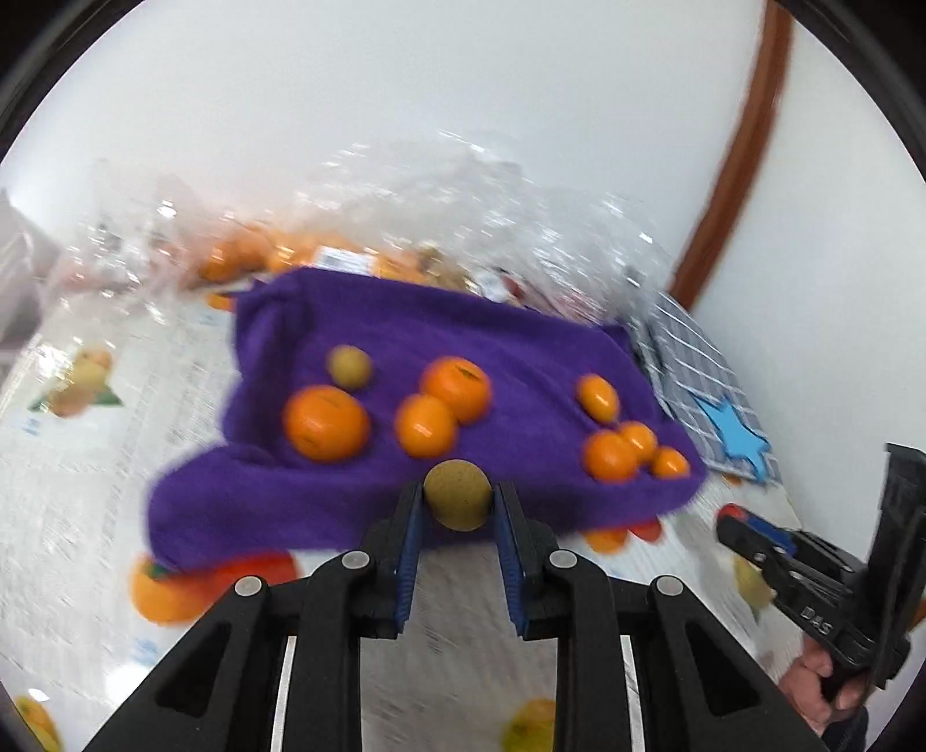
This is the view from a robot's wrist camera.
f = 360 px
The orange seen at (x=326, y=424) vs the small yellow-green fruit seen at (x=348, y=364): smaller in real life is the small yellow-green fruit.
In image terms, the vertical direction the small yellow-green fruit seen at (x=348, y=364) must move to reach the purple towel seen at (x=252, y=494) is down.
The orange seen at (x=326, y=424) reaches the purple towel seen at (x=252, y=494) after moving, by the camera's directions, 1 inch left, 1 inch down and 2 inches back.
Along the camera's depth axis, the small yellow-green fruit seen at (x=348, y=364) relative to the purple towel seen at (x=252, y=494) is farther.
